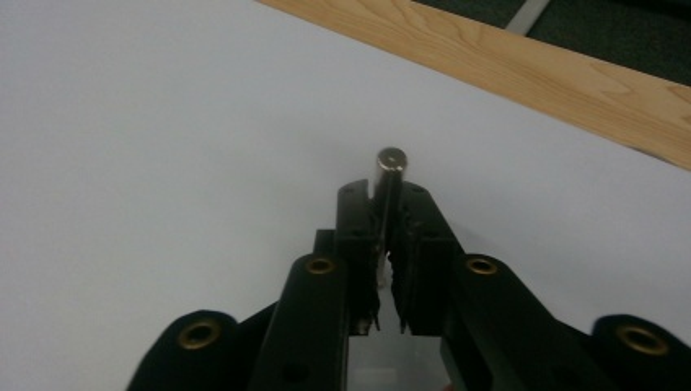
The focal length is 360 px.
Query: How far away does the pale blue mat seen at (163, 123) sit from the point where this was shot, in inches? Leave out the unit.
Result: 6.7
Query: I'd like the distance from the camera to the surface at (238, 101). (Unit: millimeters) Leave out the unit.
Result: 176
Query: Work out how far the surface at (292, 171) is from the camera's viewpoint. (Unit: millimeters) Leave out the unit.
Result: 152
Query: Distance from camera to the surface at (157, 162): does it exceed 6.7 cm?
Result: yes
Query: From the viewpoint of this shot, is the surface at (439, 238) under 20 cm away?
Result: yes
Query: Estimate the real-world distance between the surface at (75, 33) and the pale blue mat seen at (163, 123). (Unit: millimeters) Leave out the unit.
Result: 105
